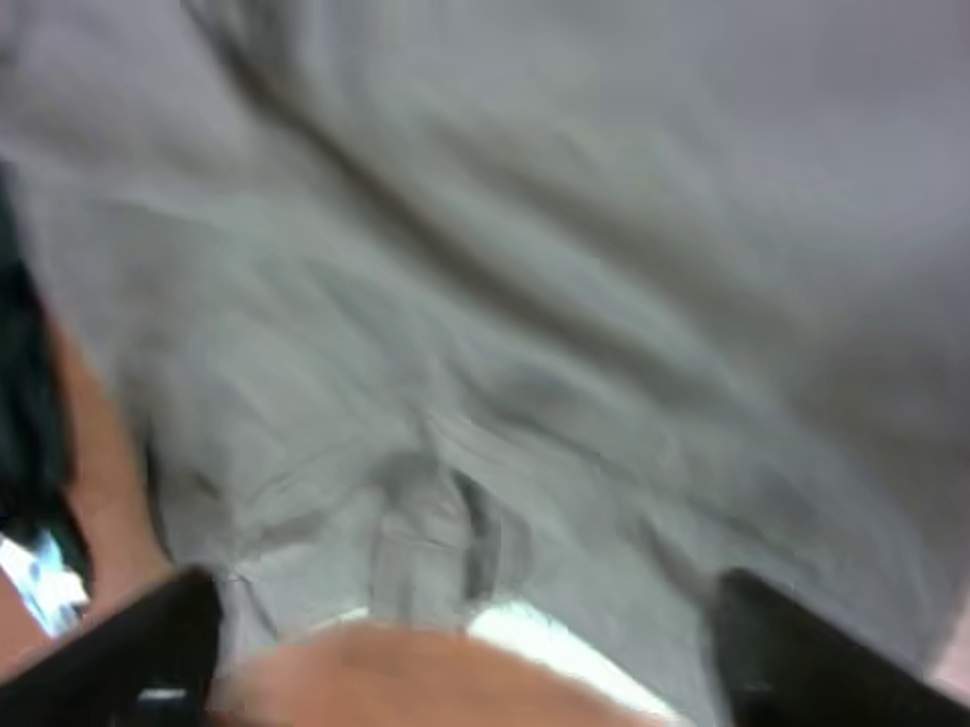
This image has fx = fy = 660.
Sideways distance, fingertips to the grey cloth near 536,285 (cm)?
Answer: right by 2.8 centimeters
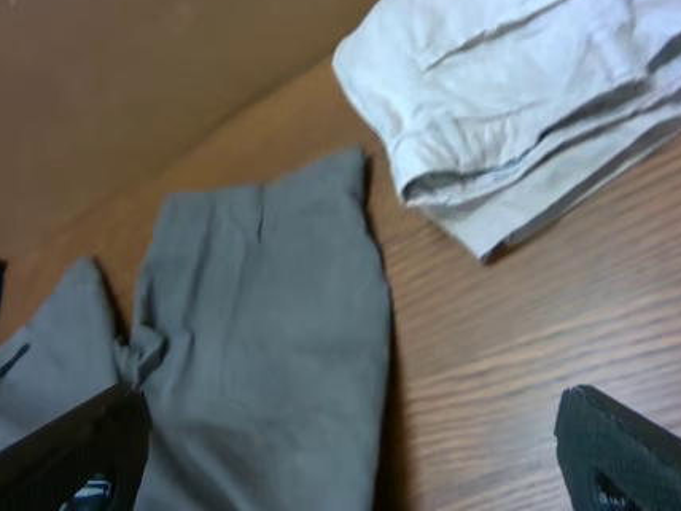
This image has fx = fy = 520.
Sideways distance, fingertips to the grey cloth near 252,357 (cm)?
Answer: left by 9.2 centimeters
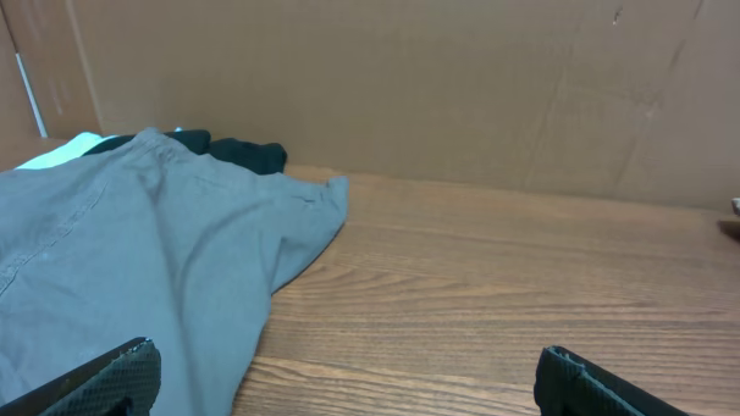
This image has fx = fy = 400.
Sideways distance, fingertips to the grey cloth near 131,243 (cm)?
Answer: left by 17.3 centimeters
